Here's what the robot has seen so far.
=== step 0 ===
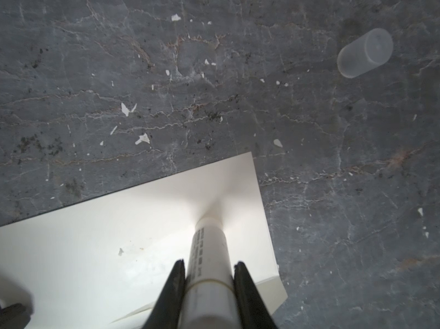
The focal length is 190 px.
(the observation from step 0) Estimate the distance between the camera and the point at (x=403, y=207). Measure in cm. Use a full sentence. The range from the camera to the point at (x=403, y=207) is 18.6cm.
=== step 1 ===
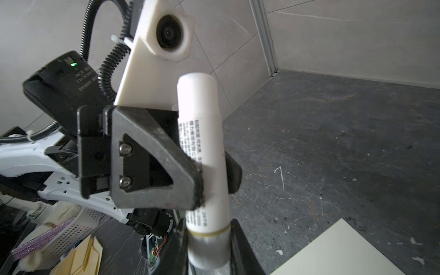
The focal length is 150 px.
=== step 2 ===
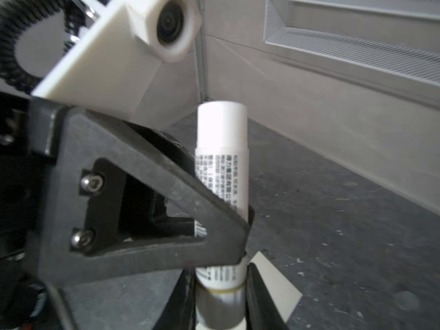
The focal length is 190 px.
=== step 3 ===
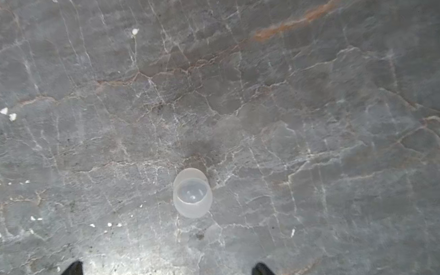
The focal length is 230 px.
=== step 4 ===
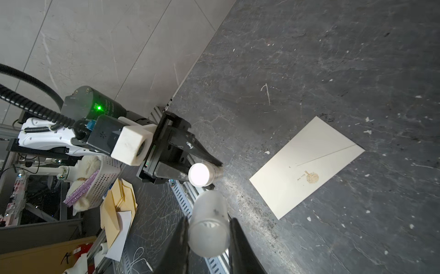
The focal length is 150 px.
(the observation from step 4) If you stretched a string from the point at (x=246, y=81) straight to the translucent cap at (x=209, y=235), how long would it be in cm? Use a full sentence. Taking depth into account, the point at (x=246, y=81) and the translucent cap at (x=209, y=235) are 48.8cm apart.
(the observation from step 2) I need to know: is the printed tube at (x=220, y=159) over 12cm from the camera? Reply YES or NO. NO.
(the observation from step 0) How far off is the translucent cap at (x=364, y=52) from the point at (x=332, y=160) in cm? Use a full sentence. Between the point at (x=332, y=160) and the translucent cap at (x=364, y=52), the distance is 8.0cm.
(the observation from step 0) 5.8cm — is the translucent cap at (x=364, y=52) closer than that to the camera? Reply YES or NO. NO.
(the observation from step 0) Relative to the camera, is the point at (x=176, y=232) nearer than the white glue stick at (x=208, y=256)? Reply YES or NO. NO.
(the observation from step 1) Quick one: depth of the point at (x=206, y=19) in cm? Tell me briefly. Measured from the camera, the point at (x=206, y=19) is 60.3cm away.
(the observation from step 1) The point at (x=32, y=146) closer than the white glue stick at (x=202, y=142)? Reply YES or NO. NO.
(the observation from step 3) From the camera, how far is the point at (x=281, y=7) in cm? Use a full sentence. Along the camera's viewing axis, the point at (x=281, y=7) is 16.4cm out.
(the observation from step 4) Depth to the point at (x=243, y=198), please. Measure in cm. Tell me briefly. The point at (x=243, y=198) is at a depth of 41.7cm.
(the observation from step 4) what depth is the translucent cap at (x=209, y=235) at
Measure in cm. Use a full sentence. From where the picture was taken, the translucent cap at (x=209, y=235) is about 8.3cm away.
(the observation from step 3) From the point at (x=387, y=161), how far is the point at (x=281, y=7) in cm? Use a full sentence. In the real scene, the point at (x=387, y=161) and the point at (x=281, y=7) are separated by 12.4cm, point to point.
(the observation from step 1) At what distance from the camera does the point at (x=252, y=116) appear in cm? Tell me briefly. The point at (x=252, y=116) sits 63.5cm from the camera.
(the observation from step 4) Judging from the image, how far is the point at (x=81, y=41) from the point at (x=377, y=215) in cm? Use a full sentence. From the point at (x=81, y=41) to the point at (x=377, y=215) it is 87.6cm.
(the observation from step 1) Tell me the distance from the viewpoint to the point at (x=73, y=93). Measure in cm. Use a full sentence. From where the picture was taken, the point at (x=73, y=93) is about 15.0cm away.
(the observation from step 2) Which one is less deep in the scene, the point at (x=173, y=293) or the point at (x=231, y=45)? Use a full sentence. Comparing the point at (x=173, y=293) with the point at (x=231, y=45), the nearer to the camera is the point at (x=173, y=293).
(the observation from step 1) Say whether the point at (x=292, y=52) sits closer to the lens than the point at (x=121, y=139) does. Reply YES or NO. NO.
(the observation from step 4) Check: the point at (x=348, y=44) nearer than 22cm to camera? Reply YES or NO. NO.
